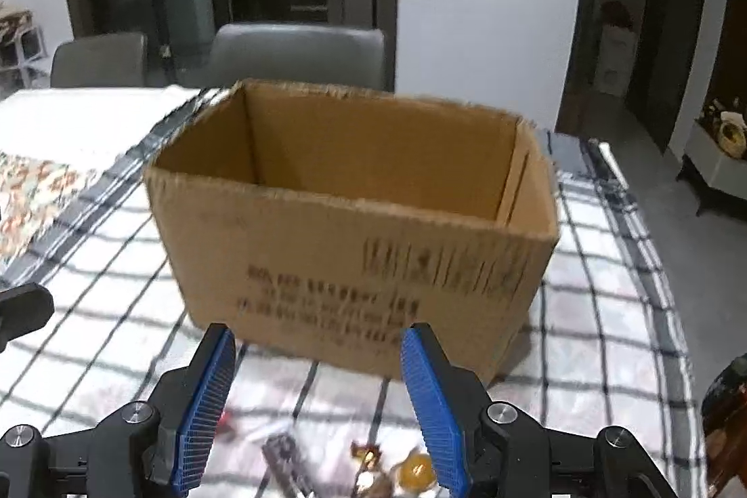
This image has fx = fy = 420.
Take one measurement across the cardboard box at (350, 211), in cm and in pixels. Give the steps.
Physical size: about 20.4 cm
Opposite edges: (329, 362), (367, 91)
Apparent size = sqrt((367 - 329)^2 + (362 - 91)^2) = 274 px
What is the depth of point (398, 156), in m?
0.333
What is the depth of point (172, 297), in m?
0.355
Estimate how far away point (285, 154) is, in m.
0.367
